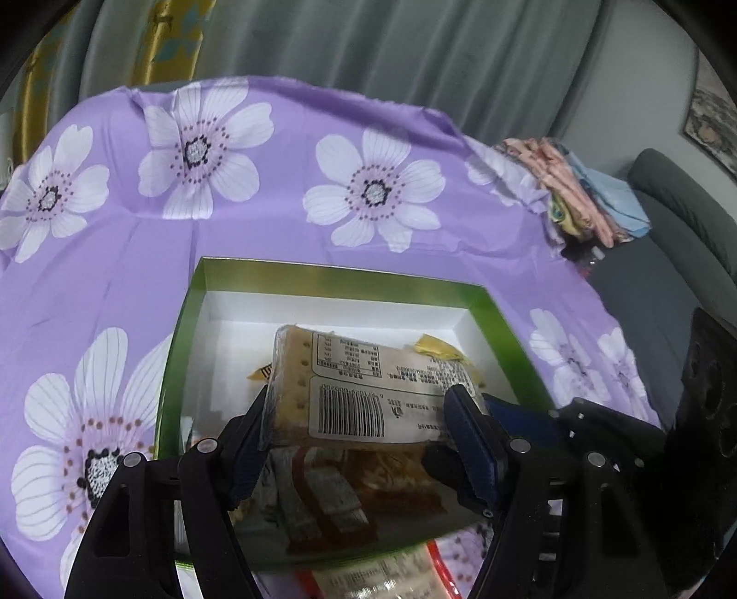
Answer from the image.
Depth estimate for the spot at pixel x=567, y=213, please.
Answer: The camera is separated from the spot at pixel x=567, y=213 by 0.515 m.
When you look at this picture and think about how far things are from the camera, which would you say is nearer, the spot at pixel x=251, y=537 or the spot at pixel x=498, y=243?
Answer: From the camera's viewpoint, the closer of the spot at pixel x=251, y=537 and the spot at pixel x=498, y=243 is the spot at pixel x=251, y=537.
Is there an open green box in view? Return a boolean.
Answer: True
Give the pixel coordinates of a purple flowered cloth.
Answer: x=277, y=221
